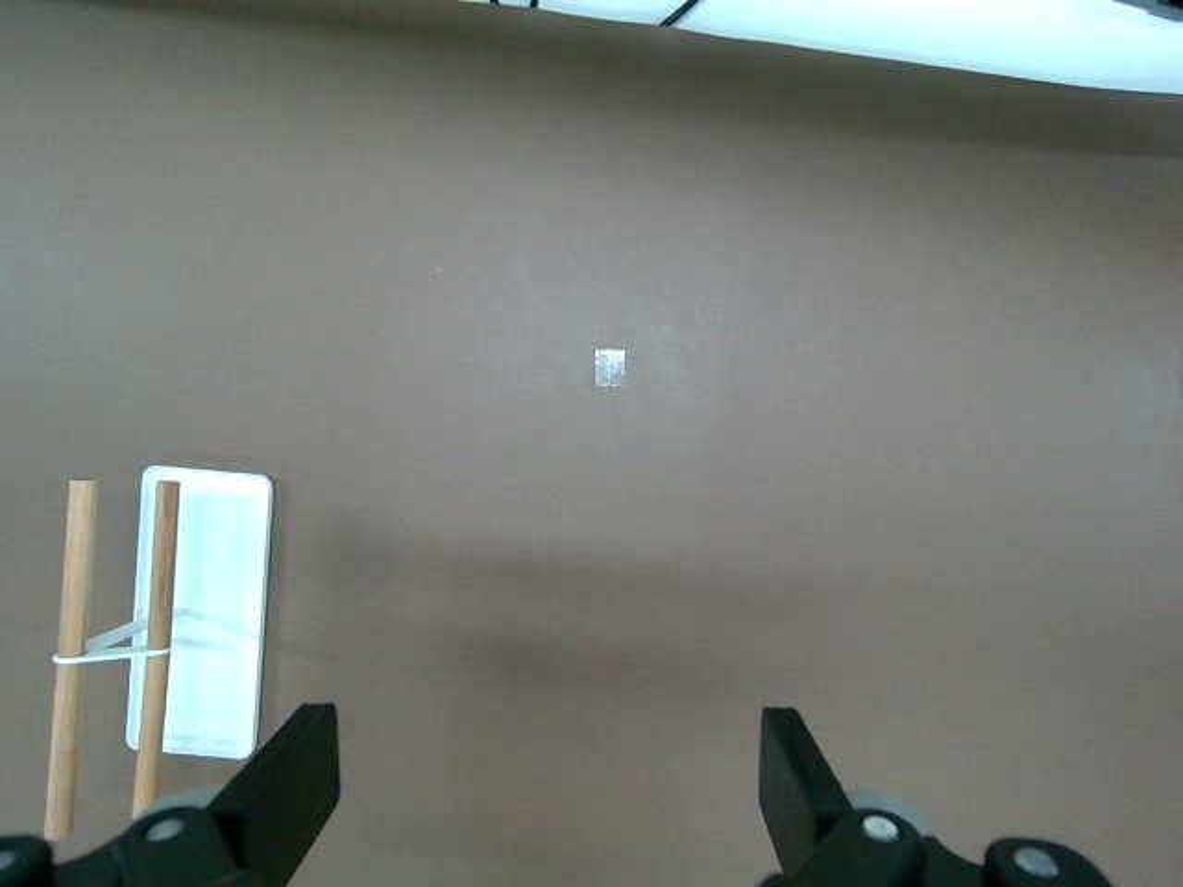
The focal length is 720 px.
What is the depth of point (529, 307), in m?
0.597
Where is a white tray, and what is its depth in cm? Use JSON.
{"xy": [231, 557], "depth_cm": 59.9}
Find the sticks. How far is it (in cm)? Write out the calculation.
Pixel: (74, 647)
Edges: (56, 841), (84, 480)
Span in pixels = √((84 - 56)² + (841 - 480)²) = 362 px
Physical span ≈ 24.4 cm
Depth = focal length · physical span / span in pixels = 720 · 24.4 / 362 = 48.5 cm
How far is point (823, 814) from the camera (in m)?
0.113
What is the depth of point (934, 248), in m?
0.595
